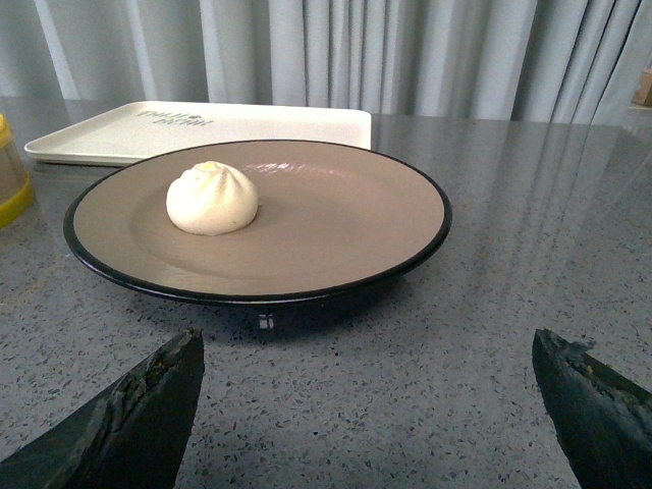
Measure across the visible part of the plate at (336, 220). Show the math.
Physical span: about 20.2 cm
Edges: (63, 225), (450, 225)
Span in the image = 450 - 63 = 387 px
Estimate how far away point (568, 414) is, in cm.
8.6
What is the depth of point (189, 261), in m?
0.227
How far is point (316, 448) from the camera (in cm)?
15.7
